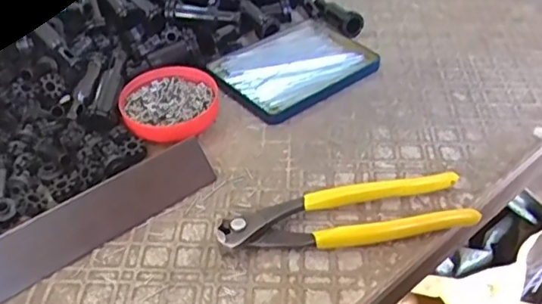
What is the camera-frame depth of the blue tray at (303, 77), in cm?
51.8
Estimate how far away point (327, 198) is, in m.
0.36
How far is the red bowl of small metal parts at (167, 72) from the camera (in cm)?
46.0
